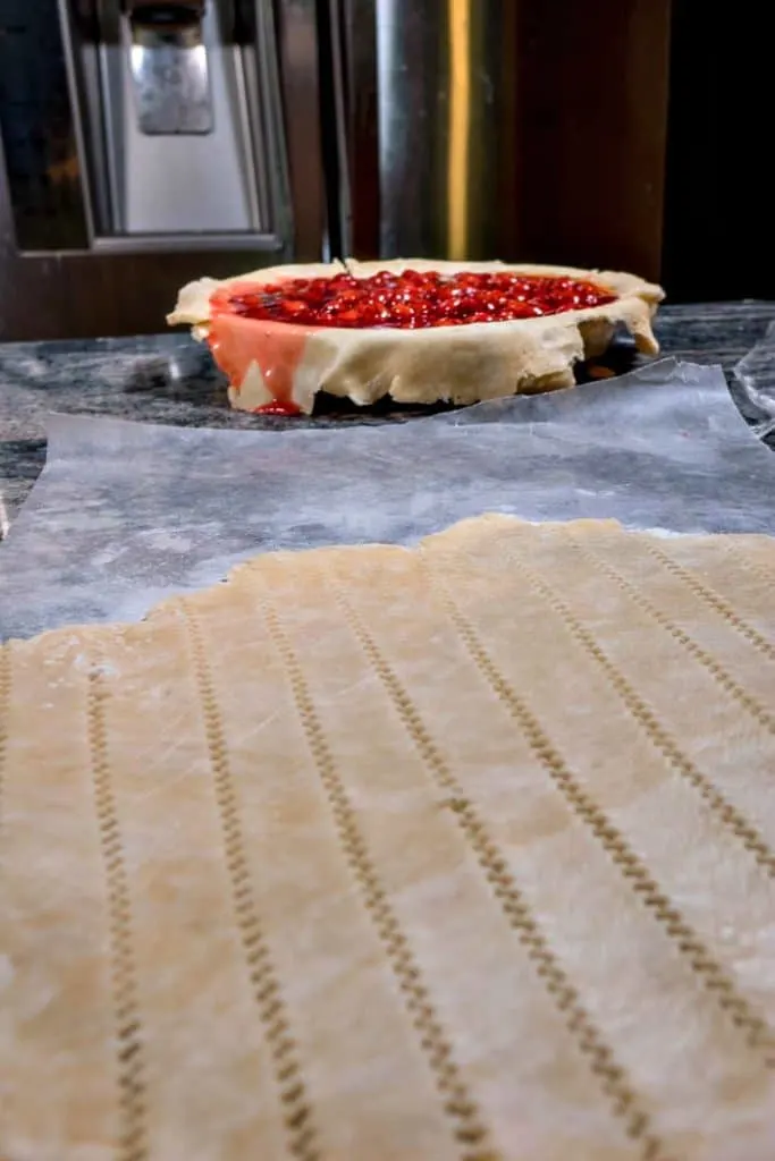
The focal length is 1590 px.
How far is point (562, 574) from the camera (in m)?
0.65
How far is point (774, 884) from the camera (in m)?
0.52
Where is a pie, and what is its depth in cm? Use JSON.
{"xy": [412, 329], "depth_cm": 87.6}
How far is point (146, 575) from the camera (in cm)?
69.6
